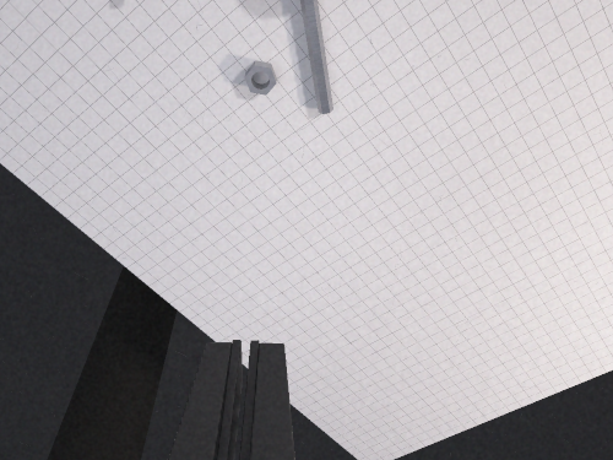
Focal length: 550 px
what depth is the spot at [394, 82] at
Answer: 32.4 cm
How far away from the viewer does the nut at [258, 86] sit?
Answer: 31.8 cm
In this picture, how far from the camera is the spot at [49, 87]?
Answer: 32.0 cm
